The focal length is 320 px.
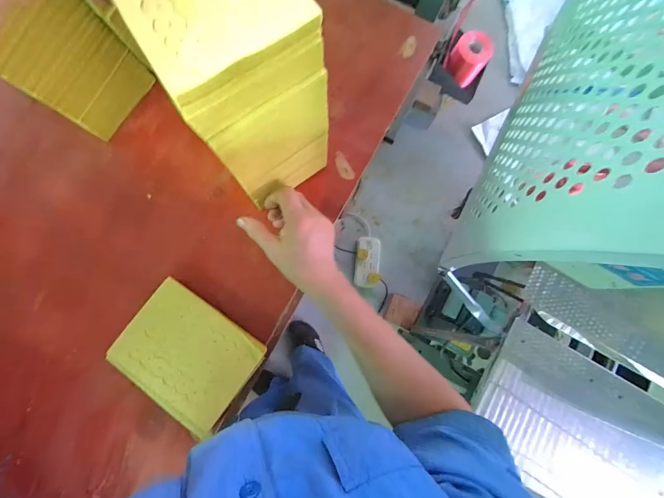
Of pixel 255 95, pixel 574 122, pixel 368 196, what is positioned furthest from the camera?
pixel 368 196

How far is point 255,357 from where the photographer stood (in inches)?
15.80

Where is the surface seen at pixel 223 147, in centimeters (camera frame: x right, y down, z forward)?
(-9.3, -8.7, 27.2)

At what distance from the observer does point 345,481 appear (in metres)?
0.255

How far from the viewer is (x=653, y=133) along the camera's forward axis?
22.6 cm

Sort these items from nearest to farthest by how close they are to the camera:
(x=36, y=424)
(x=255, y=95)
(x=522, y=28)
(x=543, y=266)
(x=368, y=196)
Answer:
(x=255, y=95) → (x=36, y=424) → (x=543, y=266) → (x=368, y=196) → (x=522, y=28)

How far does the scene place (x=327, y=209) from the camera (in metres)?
0.453

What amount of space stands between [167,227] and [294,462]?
1.113 feet

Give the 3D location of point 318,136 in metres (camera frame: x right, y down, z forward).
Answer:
(-0.015, -0.127, 0.359)

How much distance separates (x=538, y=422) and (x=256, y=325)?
8.299 ft

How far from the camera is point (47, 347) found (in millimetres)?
413

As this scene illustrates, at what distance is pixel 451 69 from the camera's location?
1.233 m

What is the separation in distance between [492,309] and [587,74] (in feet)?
2.686

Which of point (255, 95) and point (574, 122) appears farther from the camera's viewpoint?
point (574, 122)

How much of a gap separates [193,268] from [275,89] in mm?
283

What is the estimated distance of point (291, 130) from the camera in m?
0.318

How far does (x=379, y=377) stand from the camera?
38.5 cm

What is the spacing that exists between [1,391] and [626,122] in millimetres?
729

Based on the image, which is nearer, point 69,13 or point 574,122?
point 574,122

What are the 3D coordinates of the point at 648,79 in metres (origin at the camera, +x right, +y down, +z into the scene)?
(0.250, -0.134, 0.251)

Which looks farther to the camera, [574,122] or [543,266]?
[543,266]

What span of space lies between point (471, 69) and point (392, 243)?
28.56 inches

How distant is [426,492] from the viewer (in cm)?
24.0
